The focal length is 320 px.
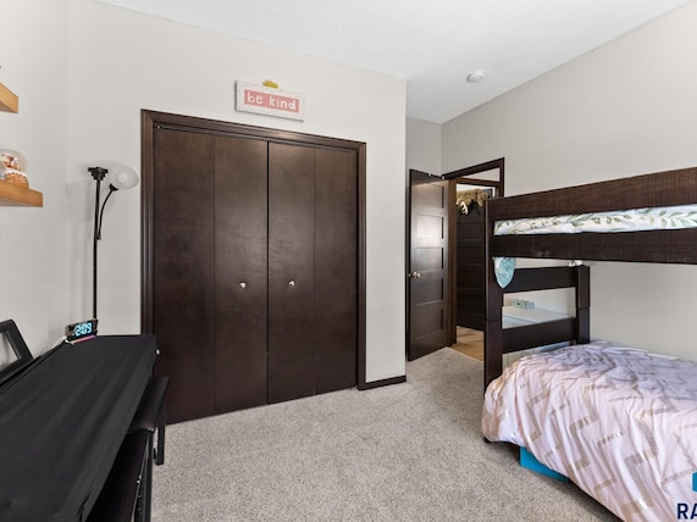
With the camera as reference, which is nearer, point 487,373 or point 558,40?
point 487,373

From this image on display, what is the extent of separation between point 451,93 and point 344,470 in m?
3.23

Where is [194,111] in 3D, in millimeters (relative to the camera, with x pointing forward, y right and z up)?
(2111, -1028, 997)

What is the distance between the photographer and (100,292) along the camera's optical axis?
1.90m

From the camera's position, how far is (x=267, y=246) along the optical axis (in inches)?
92.8

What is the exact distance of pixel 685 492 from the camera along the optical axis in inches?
45.6

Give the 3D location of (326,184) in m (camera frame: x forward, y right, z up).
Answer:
(2.56, -0.18, 0.61)

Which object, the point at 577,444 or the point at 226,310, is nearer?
the point at 577,444

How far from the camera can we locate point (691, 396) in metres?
1.41

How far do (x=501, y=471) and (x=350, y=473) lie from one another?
79 centimetres

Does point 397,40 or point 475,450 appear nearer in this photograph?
point 475,450

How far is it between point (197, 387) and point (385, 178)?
216cm

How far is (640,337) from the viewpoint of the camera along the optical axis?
2.24 m

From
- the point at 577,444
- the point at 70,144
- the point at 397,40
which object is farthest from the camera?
the point at 397,40

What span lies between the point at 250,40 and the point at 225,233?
139 centimetres

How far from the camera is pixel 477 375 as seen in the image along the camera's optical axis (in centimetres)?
297

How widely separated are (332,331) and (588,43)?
286 cm

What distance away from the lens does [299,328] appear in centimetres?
249

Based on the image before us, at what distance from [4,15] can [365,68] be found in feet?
7.07

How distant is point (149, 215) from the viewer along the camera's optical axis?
2.00 meters

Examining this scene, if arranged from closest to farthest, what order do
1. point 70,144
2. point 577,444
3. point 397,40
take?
1. point 577,444
2. point 70,144
3. point 397,40

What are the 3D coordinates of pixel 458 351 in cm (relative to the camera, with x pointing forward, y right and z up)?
(369, 125, -104)

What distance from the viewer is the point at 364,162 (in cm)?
266
